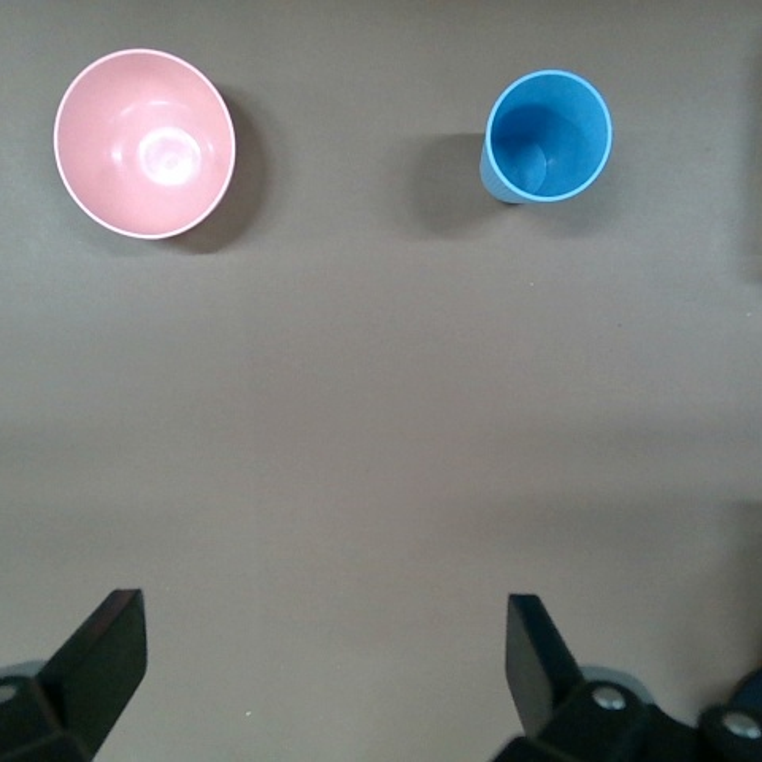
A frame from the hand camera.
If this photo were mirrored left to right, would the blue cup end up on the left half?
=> yes
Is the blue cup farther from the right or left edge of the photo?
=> left
